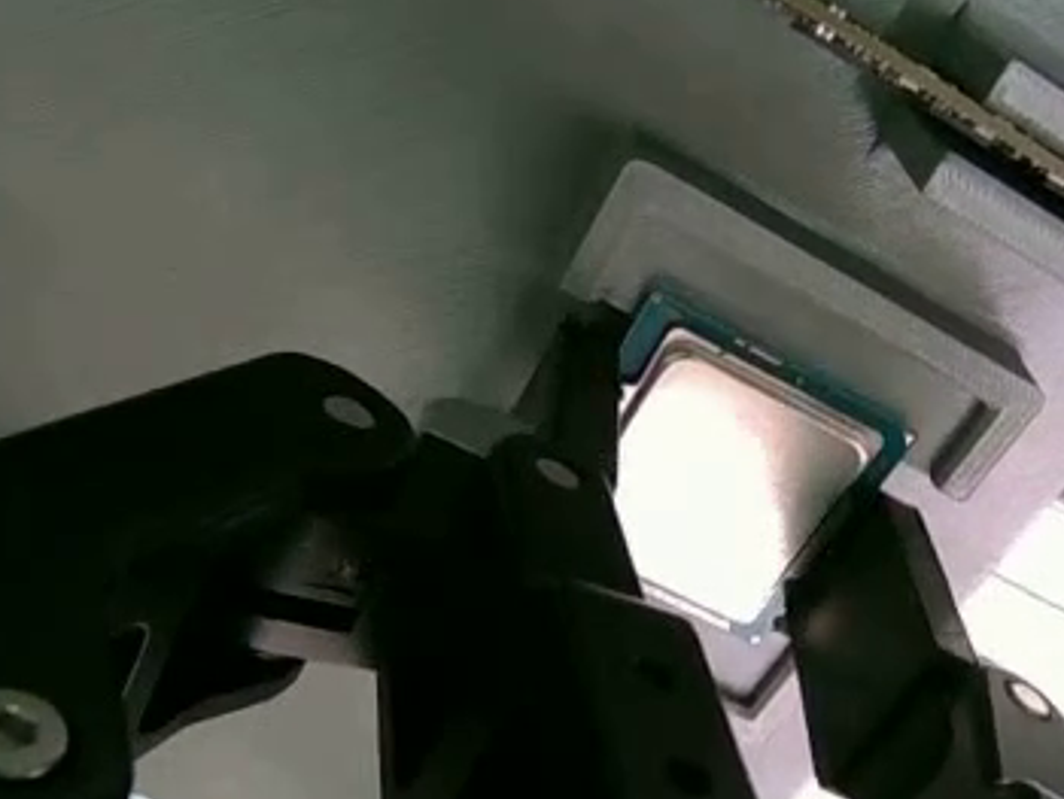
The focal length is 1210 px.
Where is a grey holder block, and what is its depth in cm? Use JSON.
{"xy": [676, 226], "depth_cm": 13.7}
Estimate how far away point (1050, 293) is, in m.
0.151
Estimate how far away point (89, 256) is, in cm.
15.1
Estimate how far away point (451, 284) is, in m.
0.152
